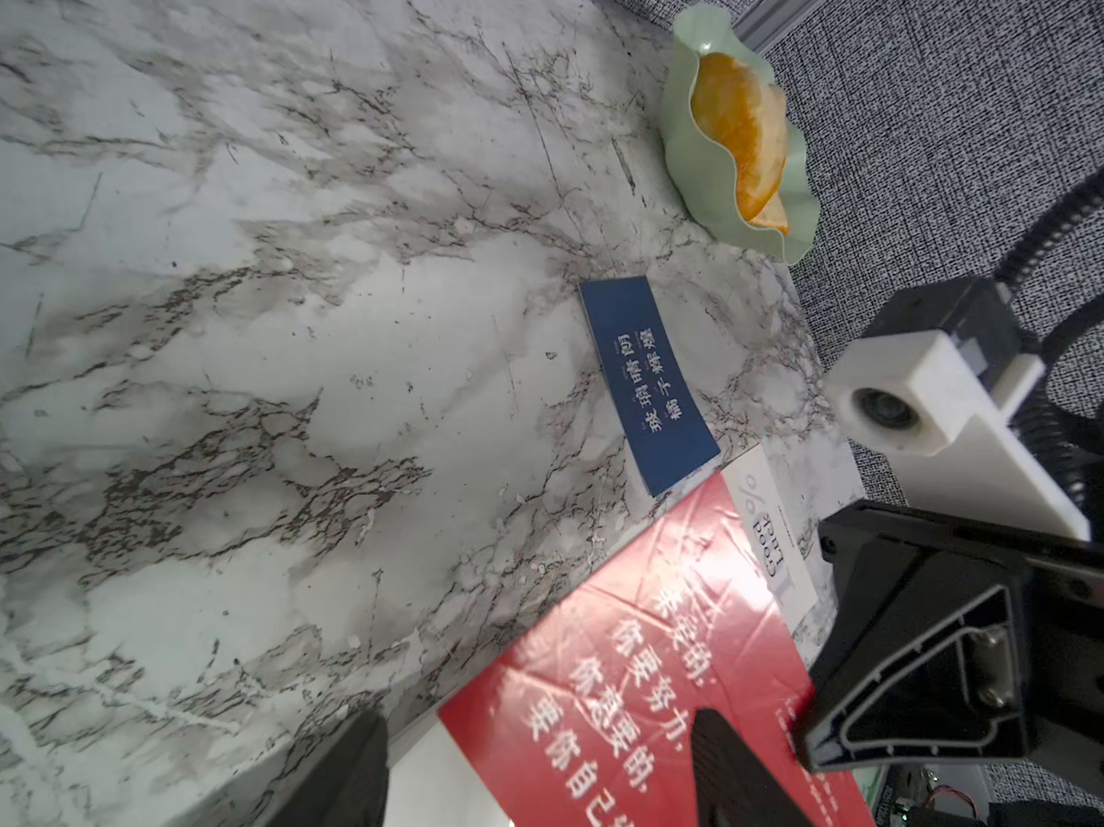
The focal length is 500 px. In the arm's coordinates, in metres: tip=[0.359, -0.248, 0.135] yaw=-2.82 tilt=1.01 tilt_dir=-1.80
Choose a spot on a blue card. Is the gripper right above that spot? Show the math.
Blue card: pixel (649, 385)
Where the gripper would land: (483, 722)
Gap right in the image ≈ 0.200 m
Gap up in the image ≈ 0.171 m
Image right, in the arm's axes = (cos(yaw), sin(yaw)) = (cos(-2.82), sin(-2.82)) = (-0.949, -0.316)
Image up, in the arm's axes = (-sin(yaw), cos(yaw)) = (0.316, -0.949)
Move = gap right × image right + gap up × image up = 0.200 × (-0.949, -0.316) + 0.171 × (0.316, -0.949) = (-0.136, -0.225) m
Goal = tip + move = (0.359, -0.248) + (-0.136, -0.225) = (0.223, -0.473) m
Distance to move = √((-0.136)² + (-0.225)²) = 0.263 m
Lined up (within 0.02 m)? 0.263 ≥ 0.02, so no
